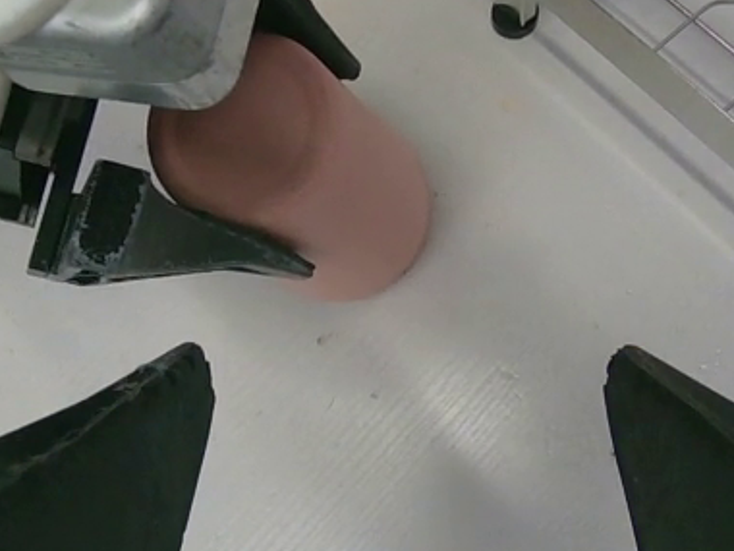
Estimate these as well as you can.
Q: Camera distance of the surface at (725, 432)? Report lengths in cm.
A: 9.6 cm.
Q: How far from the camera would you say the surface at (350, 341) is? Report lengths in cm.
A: 35.3 cm.
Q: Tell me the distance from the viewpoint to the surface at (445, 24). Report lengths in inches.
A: 14.9 in.
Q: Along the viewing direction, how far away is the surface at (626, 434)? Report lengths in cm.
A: 13.5 cm.
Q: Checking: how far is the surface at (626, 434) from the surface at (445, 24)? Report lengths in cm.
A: 29.0 cm.
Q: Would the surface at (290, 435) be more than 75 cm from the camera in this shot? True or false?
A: False.
